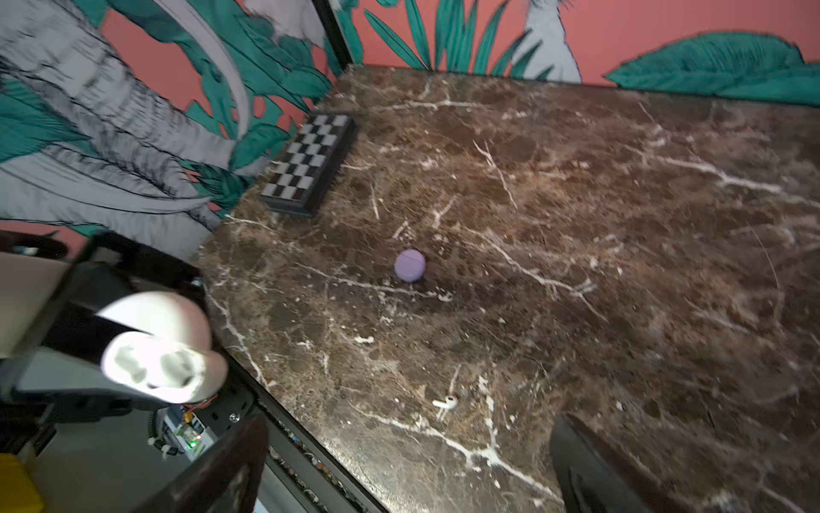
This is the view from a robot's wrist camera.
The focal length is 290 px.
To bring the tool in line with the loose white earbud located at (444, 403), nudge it right.
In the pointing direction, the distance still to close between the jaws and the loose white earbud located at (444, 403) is 19 cm.
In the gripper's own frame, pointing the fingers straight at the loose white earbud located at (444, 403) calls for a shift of 5 cm to the right and 22 cm down.
